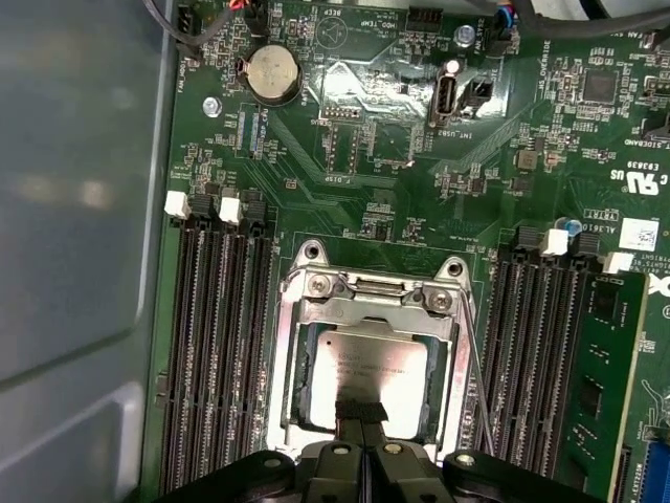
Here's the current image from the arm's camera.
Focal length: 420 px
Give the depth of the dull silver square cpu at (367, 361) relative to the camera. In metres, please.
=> Approximately 0.157 m.
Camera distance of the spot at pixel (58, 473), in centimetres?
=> Approximately 13.3 cm.
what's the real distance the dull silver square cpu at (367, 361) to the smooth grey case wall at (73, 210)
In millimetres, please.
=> Approximately 110 mm.
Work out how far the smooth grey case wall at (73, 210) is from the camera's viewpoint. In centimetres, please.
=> Approximately 12.2 cm.
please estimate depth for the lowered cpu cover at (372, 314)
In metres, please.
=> Approximately 0.158 m.
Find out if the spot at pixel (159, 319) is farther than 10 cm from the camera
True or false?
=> True.
